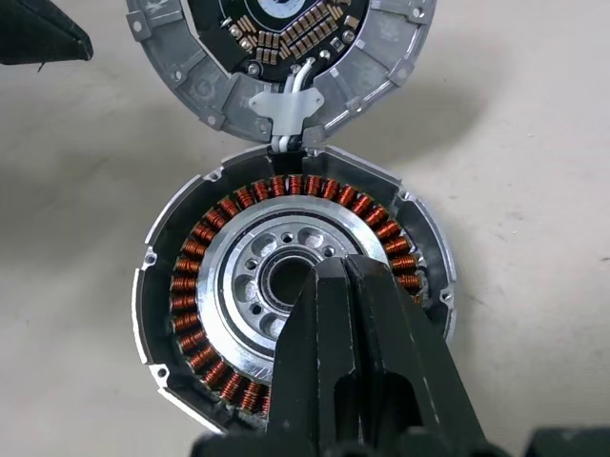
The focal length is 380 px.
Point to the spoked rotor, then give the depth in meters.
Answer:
[238,276], 0.122 meters

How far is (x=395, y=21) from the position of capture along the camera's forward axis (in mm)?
120

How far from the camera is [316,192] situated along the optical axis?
5.41 inches

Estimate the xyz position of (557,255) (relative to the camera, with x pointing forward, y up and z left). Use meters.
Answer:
(0.147, -0.010, -0.102)

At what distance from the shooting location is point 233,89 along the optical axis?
0.131 m

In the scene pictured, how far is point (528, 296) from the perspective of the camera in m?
0.141

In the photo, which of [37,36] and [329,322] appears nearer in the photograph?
[329,322]

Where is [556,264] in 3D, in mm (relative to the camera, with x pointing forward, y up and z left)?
(146, -14, -101)

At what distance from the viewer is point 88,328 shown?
5.92 inches

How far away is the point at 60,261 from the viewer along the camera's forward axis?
6.42 inches

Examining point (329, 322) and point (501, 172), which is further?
point (501, 172)

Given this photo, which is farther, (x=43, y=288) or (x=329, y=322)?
(x=43, y=288)

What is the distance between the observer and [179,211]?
13.2 cm

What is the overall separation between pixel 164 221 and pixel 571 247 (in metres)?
0.157

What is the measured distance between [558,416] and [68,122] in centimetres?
24.9

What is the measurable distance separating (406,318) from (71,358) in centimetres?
13.8

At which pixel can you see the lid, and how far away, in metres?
[376, 72], 0.126 metres

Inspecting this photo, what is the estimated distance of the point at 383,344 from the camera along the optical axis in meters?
0.064

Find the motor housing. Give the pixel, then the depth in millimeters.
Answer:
[151, 314], 121 millimeters
